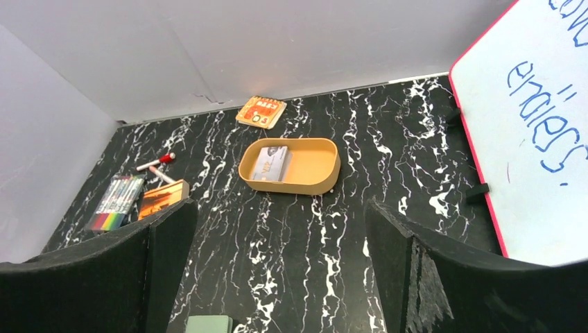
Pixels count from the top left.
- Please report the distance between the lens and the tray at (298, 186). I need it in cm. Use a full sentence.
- The tray at (298, 186) is at a depth of 51.5cm.
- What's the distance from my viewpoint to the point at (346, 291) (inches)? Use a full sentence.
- The depth of the point at (346, 291) is 16.9in.
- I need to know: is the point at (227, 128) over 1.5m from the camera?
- Nope.
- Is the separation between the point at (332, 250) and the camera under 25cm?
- Nope.
